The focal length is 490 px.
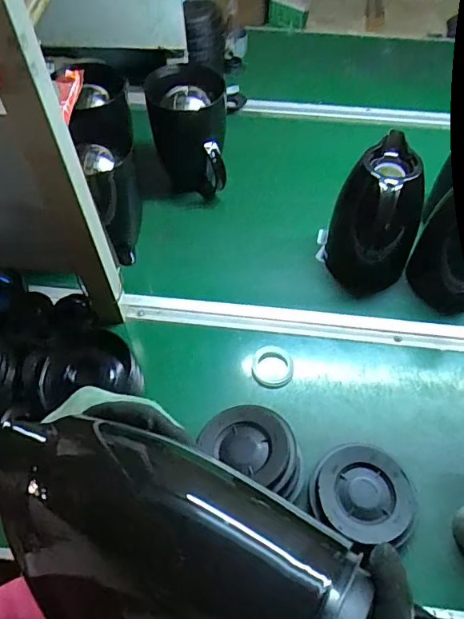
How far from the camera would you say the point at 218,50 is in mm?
954

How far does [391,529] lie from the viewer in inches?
20.79

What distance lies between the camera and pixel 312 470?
1.854ft

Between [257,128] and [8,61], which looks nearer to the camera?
[8,61]

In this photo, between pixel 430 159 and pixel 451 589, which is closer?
pixel 451 589

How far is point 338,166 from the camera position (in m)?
0.86

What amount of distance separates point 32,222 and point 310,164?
492 millimetres

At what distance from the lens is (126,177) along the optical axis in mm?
678

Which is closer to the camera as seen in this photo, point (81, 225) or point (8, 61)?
point (8, 61)

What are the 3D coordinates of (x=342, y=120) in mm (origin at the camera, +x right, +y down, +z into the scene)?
(212, -365, 942)

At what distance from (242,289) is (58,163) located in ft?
1.03

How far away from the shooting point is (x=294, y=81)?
109.0cm

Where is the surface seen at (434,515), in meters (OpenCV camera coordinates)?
(0.232, 0.236, 0.559)

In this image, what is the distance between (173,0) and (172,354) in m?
0.61

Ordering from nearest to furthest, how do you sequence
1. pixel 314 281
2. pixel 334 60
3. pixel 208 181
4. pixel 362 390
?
pixel 362 390, pixel 314 281, pixel 208 181, pixel 334 60

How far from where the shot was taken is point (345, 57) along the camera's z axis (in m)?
1.07

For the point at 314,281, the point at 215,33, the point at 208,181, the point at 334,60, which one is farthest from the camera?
the point at 334,60

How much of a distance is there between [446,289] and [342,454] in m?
0.29

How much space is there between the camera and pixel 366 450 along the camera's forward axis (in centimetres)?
57.2

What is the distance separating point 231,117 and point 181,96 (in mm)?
242

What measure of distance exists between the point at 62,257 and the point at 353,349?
0.45m

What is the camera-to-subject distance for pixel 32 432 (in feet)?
0.93

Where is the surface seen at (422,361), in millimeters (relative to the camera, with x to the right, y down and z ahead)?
(258, 71, 663)
